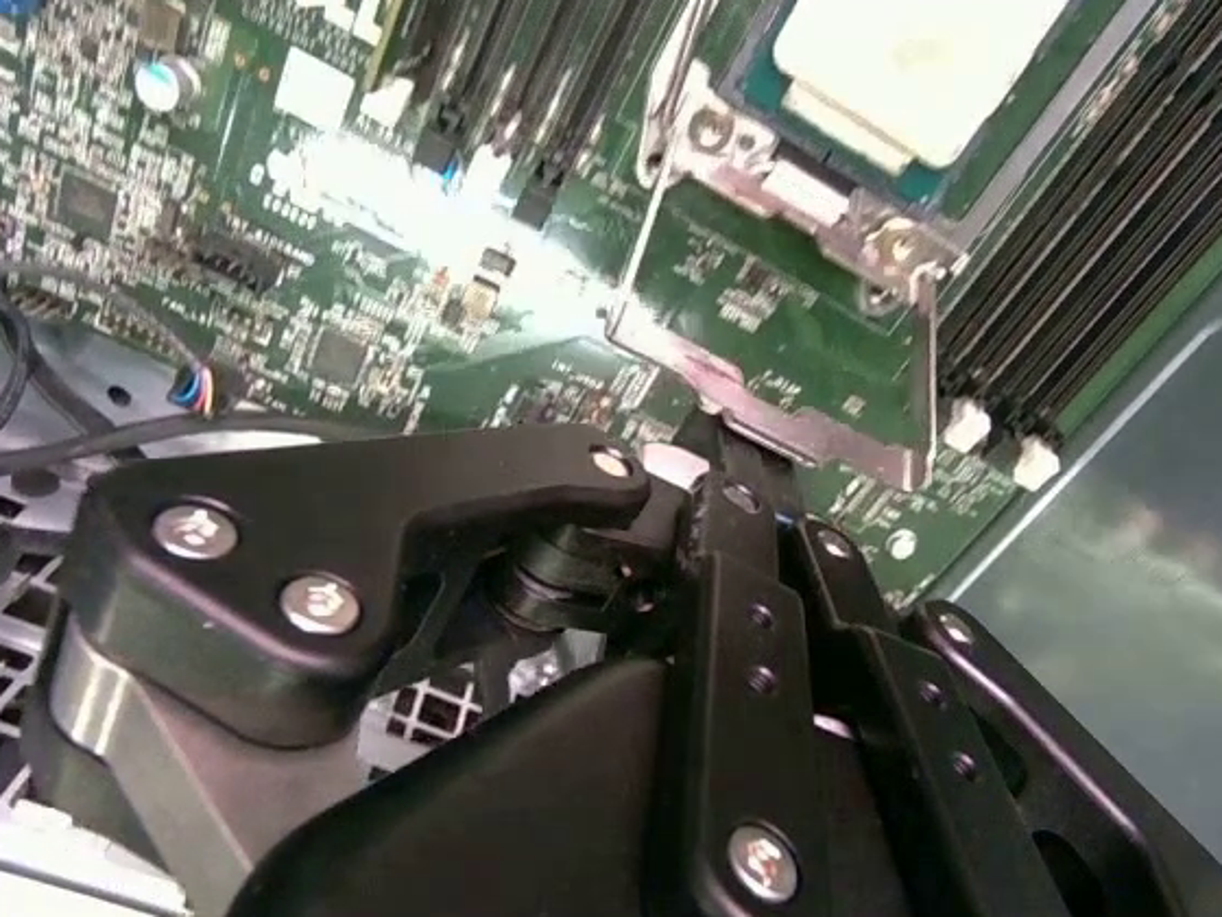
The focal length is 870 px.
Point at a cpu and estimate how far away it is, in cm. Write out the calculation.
Location: (921, 49)
Opposite edges: (777, 72), (1022, 72)
Apparent size = 1022 - 777 = 245 px
Physical size: about 4.6 cm
Depth = focal length * physical size / apparent size = 870 * 4.6 / 245 = 16.3 cm
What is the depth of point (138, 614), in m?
0.067
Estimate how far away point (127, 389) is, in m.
0.221
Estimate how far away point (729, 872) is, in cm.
6.2
